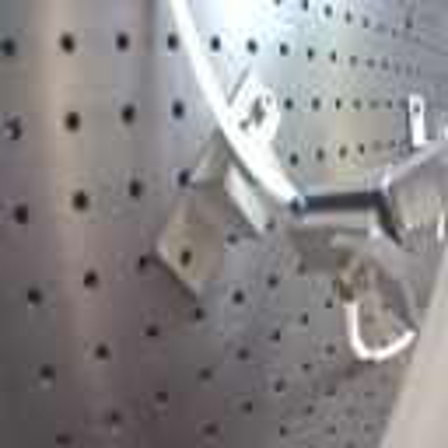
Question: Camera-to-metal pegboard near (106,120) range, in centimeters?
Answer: 15 centimeters

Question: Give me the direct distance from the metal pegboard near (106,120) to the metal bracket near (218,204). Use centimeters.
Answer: 6 centimeters

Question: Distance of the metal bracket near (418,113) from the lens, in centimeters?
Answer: 32 centimeters

